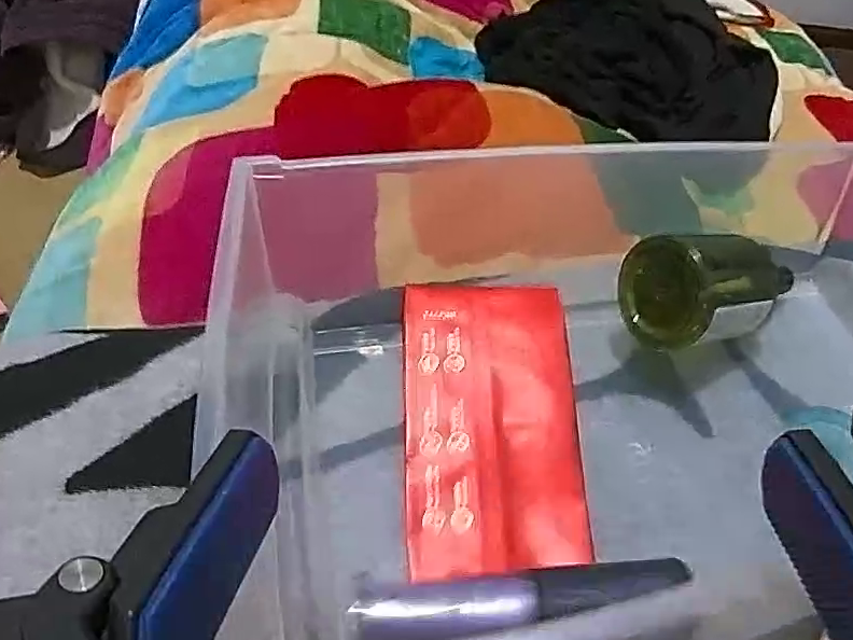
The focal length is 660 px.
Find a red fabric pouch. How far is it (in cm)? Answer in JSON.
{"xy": [493, 435], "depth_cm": 19.8}
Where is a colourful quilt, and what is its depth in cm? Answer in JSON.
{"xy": [313, 17], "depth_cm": 59.4}
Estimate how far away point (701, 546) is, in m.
0.19
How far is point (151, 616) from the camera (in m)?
0.06
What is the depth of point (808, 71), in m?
0.72
